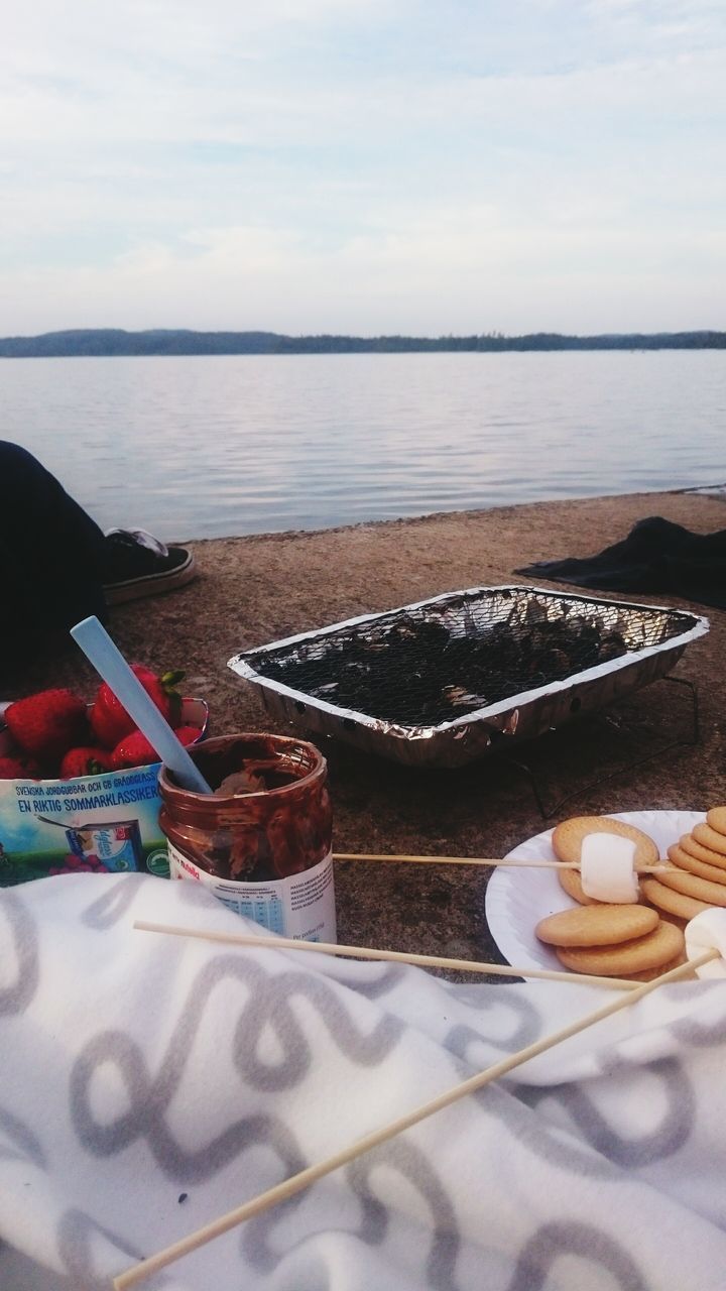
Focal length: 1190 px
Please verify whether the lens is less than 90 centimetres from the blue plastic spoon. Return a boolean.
true
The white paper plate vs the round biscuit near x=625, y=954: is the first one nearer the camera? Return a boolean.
false
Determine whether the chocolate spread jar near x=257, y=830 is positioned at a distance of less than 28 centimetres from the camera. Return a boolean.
false
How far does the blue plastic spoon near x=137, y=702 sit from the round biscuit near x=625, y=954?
25.7 centimetres or so.
